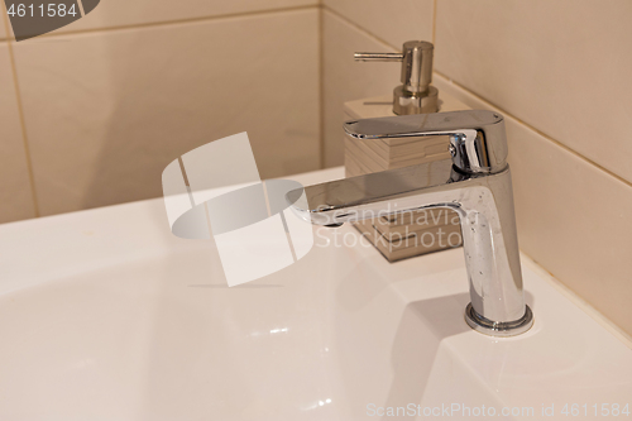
[request] real length of the soap dispenser at 403,154? Use inches.
[reply] Around 6.6 inches.
[request] how long is the soap dispenser nozzle at 411,77 actually, not in the image
Use inches.
[reply] Around 2.2 inches.
[request] How far into the scene is the soap dispenser nozzle at 411,77, counting from the camera? Use inches.
[reply] Around 28.8 inches.
[request] For my lab report, what is the width of the soap dispenser at 403,154? Use inches.
[reply] Around 3.3 inches.
[request] How far from the camera would you say the soap dispenser at 403,154 is? Use inches.
[reply] Around 28.1 inches.
[request] What's the 3D distance the soap dispenser nozzle at 411,77 to the soap dispenser at 403,154? Use inches.
[reply] Around 2.5 inches.
